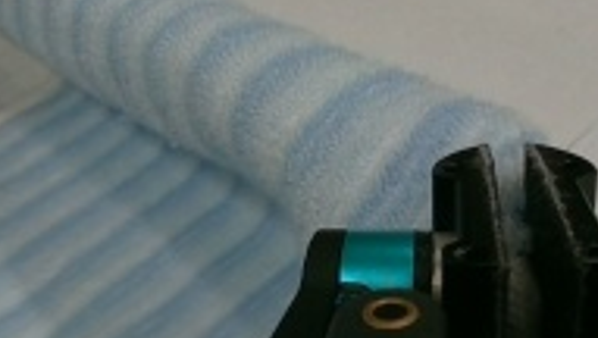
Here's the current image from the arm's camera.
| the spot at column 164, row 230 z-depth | 9 inches. |
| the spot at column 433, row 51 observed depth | 10 inches. |
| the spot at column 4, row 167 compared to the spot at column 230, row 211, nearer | The spot at column 230, row 211. |
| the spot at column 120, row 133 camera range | 11 inches. |
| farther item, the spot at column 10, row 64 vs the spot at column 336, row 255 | The spot at column 10, row 64. |
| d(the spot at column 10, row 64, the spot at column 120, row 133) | 4 inches. |
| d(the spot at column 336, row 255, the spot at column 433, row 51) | 8 inches. |
